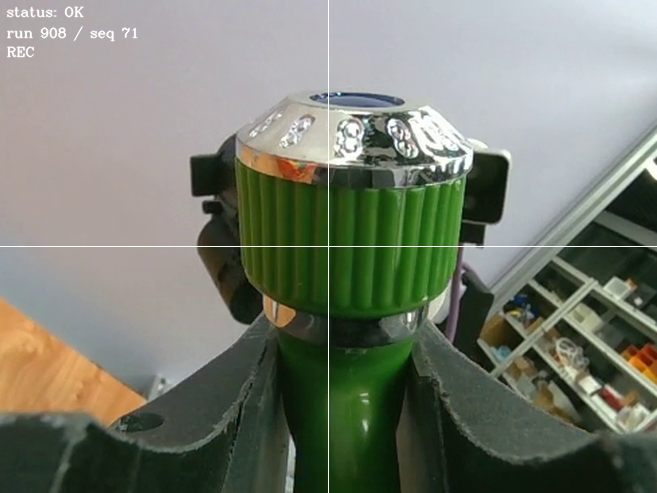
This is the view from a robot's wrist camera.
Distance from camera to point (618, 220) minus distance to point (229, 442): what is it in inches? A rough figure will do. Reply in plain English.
In this image, point (618, 220) is behind point (229, 442) by roughly 209 in.
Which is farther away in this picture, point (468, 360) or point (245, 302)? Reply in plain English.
Of point (468, 360) and point (245, 302), the one with the larger depth is point (245, 302).
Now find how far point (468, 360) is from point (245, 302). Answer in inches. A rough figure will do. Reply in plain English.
Point (245, 302) and point (468, 360) sit about 12 in from each other.
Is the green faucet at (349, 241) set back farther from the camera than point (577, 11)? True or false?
false
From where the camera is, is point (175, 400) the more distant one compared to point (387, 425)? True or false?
false
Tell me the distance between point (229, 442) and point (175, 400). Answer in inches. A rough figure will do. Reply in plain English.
The direct distance between point (229, 442) and point (175, 400) works out to 1 in.
